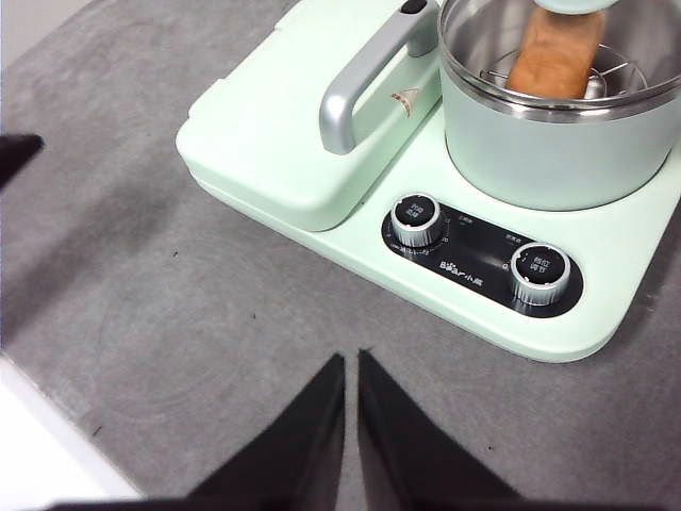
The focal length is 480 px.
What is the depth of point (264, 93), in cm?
39.5
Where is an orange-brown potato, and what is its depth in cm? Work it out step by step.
Location: (553, 53)
Endpoints: (521, 39), (592, 62)
Span in pixels = sqrt((592 - 521)**2 + (62 - 39)**2) = 75 px
Real span ~ 4.4 cm
Depth = focal length * real span / span in pixels = 480 * 4.4 / 75 = 28.2 cm
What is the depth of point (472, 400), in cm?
32.0
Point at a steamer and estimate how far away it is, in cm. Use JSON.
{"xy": [553, 149], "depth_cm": 27.3}
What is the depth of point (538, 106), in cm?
25.6
